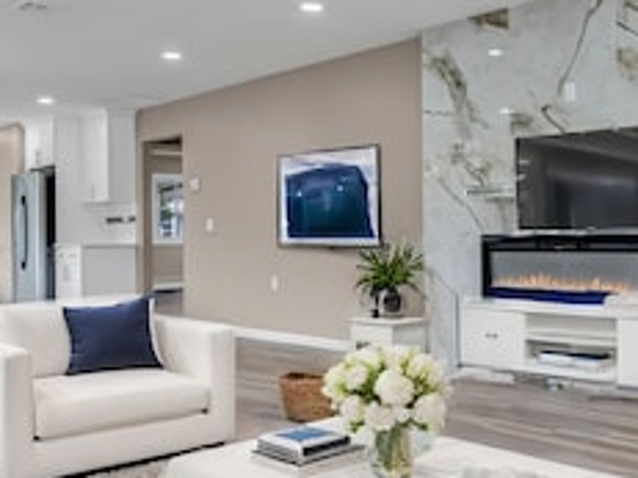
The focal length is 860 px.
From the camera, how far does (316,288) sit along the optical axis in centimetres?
781

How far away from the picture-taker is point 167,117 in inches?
395

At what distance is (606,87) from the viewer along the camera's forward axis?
523 cm

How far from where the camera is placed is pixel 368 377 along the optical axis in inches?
90.0

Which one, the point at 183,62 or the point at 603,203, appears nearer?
the point at 603,203

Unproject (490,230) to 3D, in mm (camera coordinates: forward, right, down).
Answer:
(6087, 1250, -60)

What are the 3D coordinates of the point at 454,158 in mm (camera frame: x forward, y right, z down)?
(6270, 1018, -594)

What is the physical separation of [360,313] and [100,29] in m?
2.99

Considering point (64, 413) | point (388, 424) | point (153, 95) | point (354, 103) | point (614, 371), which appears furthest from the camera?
point (153, 95)

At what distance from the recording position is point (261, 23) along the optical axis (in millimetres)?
6393

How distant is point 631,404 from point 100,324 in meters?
3.03

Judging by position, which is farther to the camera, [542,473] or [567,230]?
[567,230]

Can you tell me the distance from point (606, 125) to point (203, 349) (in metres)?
2.86

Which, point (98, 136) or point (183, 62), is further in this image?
point (98, 136)

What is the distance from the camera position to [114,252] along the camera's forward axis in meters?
10.4

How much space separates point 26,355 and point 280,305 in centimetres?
467

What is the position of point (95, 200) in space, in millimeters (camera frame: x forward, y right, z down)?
(10546, -2587, -460)

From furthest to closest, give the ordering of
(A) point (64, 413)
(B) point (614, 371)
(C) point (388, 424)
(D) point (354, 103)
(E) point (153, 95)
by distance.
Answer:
(E) point (153, 95), (D) point (354, 103), (B) point (614, 371), (A) point (64, 413), (C) point (388, 424)

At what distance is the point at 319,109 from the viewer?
7.81 metres

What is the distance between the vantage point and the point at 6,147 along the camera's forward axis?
12.3 metres

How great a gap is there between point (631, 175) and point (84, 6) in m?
3.76

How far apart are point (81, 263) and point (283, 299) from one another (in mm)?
3215

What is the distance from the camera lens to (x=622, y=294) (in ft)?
16.8
